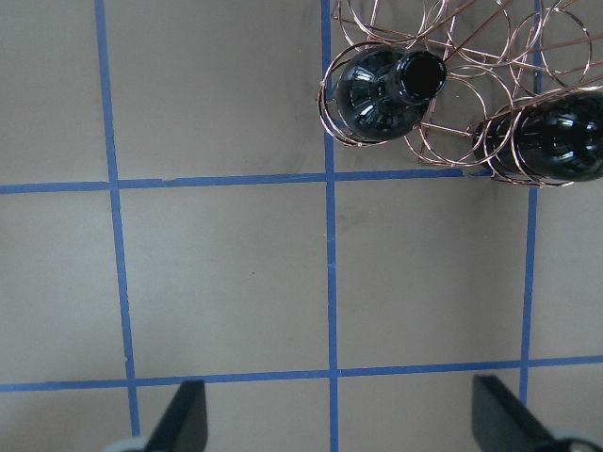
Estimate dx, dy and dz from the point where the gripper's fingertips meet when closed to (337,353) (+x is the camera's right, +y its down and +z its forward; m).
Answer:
(0.030, 0.097, 0.372)

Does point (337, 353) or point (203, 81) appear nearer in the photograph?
point (203, 81)

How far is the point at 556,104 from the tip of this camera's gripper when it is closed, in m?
0.323

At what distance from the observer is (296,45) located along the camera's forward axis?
1.561ft

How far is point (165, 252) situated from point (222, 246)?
0.219ft

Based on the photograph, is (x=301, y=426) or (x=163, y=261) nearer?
(x=163, y=261)

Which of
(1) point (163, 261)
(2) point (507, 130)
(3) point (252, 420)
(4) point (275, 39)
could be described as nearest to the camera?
(2) point (507, 130)

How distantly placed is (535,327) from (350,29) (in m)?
0.414

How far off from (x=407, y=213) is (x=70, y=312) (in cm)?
41.2

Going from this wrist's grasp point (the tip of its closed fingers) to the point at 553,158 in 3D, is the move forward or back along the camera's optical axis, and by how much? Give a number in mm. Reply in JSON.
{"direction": "forward", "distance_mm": 202}

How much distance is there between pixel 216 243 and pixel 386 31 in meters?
0.301

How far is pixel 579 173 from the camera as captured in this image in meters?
0.358

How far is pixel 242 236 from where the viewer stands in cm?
50.7

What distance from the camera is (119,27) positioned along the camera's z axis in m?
0.468

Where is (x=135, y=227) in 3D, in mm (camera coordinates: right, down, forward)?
(-192, 1, 502)

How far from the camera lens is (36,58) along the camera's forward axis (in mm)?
470

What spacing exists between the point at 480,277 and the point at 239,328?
294mm

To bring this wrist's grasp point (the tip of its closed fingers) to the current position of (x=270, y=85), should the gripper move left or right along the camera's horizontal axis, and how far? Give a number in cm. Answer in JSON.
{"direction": "left", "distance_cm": 4.8}

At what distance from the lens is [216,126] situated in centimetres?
48.7

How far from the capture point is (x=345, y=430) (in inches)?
21.58

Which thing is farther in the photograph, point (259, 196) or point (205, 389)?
point (205, 389)

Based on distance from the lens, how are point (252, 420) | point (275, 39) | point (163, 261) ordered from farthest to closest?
point (252, 420), point (163, 261), point (275, 39)

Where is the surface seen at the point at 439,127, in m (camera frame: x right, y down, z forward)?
(0.152, -0.110, 0.490)

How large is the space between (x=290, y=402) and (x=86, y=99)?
1.392ft

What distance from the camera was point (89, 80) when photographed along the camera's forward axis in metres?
0.475

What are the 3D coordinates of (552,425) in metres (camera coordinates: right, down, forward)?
(0.318, 0.255, 0.557)

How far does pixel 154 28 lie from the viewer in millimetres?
469
